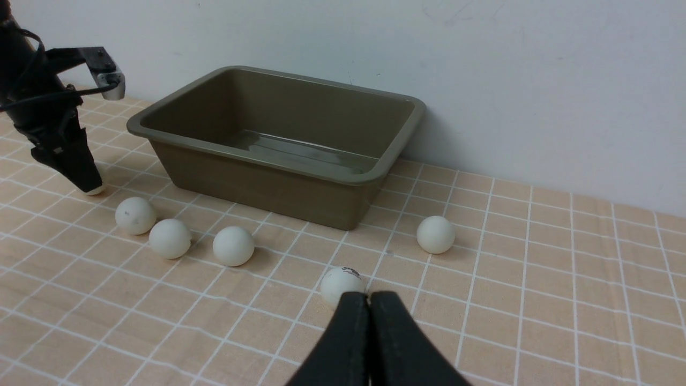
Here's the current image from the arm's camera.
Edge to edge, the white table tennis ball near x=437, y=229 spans 0.039 metres.
